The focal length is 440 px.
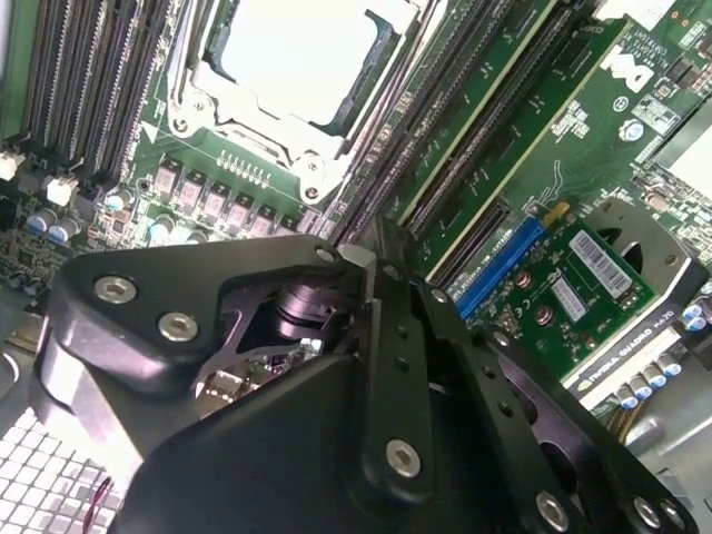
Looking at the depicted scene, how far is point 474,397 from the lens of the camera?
8.7cm

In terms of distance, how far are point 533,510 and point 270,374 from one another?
179 mm

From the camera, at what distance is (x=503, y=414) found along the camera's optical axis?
3.34 inches

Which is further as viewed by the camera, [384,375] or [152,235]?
[152,235]

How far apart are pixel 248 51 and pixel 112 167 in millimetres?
75

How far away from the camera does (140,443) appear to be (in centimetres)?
6.2

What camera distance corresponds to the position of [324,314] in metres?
0.118

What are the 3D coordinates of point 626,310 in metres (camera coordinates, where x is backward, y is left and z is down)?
(-0.125, -0.078, 0.014)

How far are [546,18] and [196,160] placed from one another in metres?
0.136

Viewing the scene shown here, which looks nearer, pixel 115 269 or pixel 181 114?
pixel 115 269

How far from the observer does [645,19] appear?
145 mm

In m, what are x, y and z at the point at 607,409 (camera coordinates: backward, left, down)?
(-0.241, -0.140, 0.081)

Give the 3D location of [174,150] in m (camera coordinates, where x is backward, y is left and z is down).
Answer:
(-0.173, 0.071, -0.045)

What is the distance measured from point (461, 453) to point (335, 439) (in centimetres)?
2.5

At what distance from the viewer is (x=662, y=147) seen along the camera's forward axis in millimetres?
166

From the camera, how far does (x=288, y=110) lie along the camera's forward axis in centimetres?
15.8

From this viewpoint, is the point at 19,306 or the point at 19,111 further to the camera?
the point at 19,306

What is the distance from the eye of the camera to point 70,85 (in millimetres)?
159

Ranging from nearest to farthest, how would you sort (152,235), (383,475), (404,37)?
(383,475), (404,37), (152,235)

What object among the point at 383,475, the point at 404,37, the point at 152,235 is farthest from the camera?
the point at 152,235

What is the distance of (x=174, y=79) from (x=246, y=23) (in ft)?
0.114

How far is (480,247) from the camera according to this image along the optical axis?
0.188 m
